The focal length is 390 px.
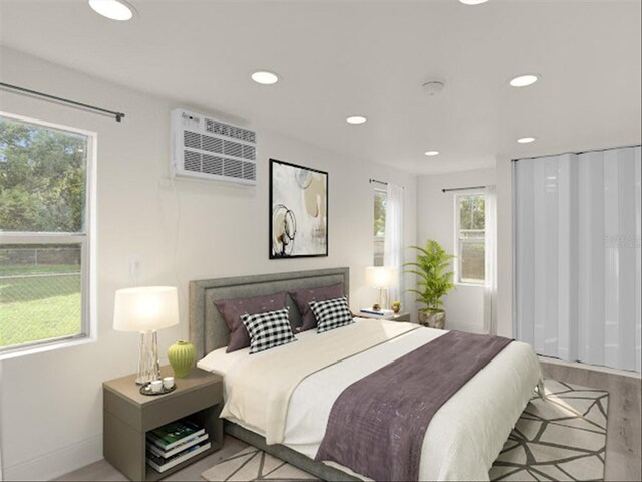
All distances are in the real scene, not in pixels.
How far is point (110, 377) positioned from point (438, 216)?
4640mm

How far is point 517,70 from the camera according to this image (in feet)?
7.39

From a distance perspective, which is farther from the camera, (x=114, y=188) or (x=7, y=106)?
(x=114, y=188)

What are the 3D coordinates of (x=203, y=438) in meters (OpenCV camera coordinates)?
(-0.74, 1.24, 2.46)

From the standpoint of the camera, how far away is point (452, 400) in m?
2.00

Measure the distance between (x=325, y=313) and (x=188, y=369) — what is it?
1.33m

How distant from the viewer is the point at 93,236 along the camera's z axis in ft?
7.89

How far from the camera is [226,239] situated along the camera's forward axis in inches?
125

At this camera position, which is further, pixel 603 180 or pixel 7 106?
pixel 603 180

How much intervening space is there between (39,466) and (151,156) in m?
1.94

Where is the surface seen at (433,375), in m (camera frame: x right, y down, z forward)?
(0.68, 0.80, 2.33)

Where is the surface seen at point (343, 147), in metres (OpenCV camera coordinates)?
(0.24, -0.99, 4.12)

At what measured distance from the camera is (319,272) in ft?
13.0

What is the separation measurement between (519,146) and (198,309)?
139 inches

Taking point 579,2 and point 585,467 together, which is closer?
point 579,2

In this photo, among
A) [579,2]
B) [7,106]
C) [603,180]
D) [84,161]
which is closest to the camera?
[579,2]

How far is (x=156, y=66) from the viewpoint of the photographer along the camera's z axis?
87.7 inches

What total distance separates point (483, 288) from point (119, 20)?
5.06m

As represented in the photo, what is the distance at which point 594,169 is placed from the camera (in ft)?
13.0

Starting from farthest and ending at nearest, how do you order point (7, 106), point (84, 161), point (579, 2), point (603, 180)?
1. point (603, 180)
2. point (84, 161)
3. point (7, 106)
4. point (579, 2)

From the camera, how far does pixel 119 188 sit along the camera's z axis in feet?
8.20

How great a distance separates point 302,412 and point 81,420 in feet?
4.43

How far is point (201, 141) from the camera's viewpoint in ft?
9.25
